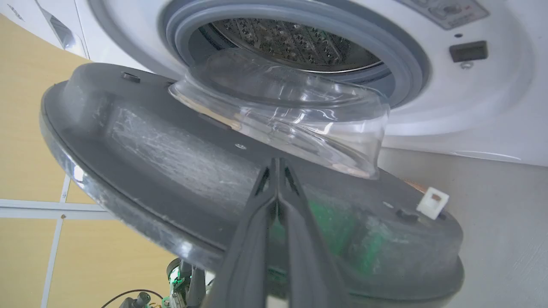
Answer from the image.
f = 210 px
Input: How far is the spot at pixel (491, 44) from the spot at pixel (52, 235)?
a: 66 cm
b: 145 cm
c: 317 cm
d: 696 cm
Output: b
Input: The spot at pixel (487, 246) or the spot at pixel (491, 44), farther from camera?
a: the spot at pixel (491, 44)
b: the spot at pixel (487, 246)
Output: b
Input: Tell me the distance from the viewpoint to the spot at pixel (429, 96).
a: 14 cm
b: 8 cm
c: 25 cm
d: 5 cm
Output: c
Input: From the camera's viewpoint, is the spot at pixel (90, 41) closer in than the spot at pixel (378, 25)?
a: Yes
b: No
Output: b
